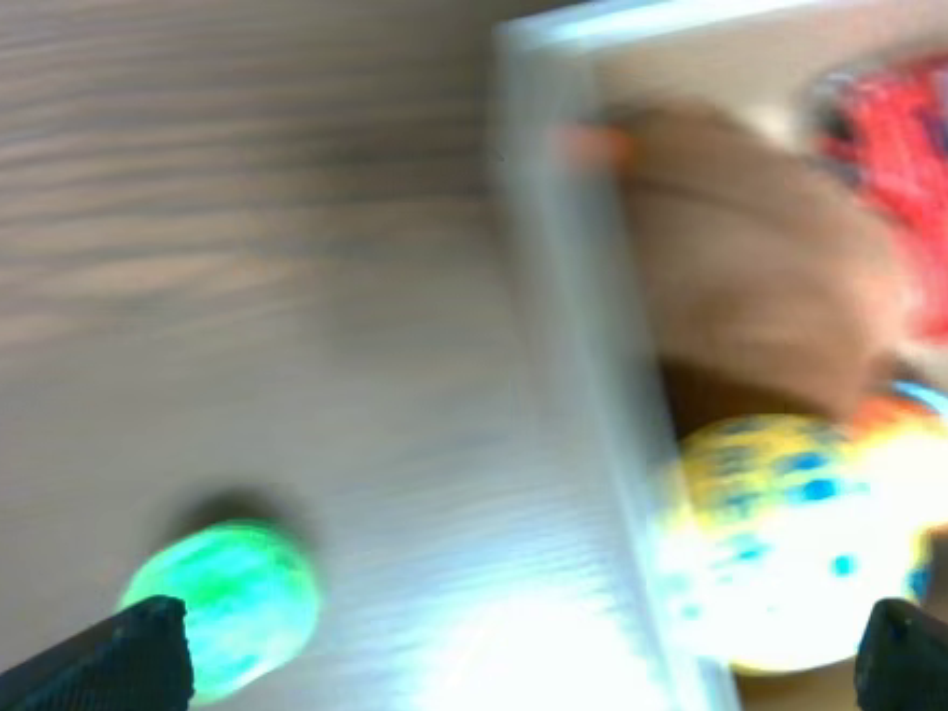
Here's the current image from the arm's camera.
**Question:** Is the gap between the fingertips and the brown plush toy smaller than 7 in? True or false?
**Answer:** true

**Question:** State the distance between the gripper fingertips and the green ball. In inches, please.
**Answer:** About 6.2 in.

